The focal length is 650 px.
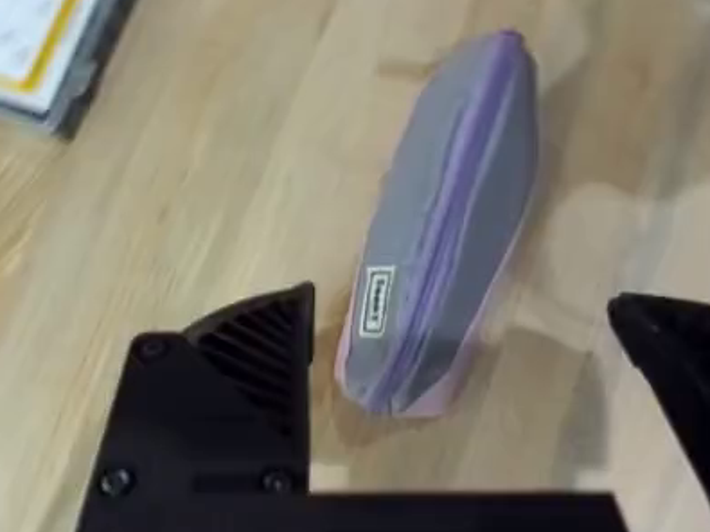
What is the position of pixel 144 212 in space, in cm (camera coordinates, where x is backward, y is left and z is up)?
(-43.8, 14.3, 3.6)

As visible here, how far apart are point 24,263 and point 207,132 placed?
154mm

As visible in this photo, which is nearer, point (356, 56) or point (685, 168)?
point (685, 168)

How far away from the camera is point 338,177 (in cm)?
43.3

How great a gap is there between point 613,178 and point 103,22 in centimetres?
35.3

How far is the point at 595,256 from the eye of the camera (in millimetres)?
412

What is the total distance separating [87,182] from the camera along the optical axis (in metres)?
0.445

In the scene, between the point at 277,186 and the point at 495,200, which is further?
the point at 277,186

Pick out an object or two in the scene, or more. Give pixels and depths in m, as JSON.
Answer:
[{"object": "small white label", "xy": [380, 302], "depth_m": 0.331}]

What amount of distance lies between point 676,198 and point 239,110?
0.286 m

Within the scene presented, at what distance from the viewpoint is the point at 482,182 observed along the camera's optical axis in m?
0.332

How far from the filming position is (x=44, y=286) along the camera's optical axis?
43.1 centimetres

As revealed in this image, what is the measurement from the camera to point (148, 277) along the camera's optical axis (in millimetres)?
428

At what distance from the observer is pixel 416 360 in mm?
327

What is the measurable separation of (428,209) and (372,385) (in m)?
0.093

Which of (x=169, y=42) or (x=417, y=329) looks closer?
(x=417, y=329)

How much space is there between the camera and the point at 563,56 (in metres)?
0.440

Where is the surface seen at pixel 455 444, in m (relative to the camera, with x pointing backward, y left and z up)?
(-0.396, -0.060, -0.107)
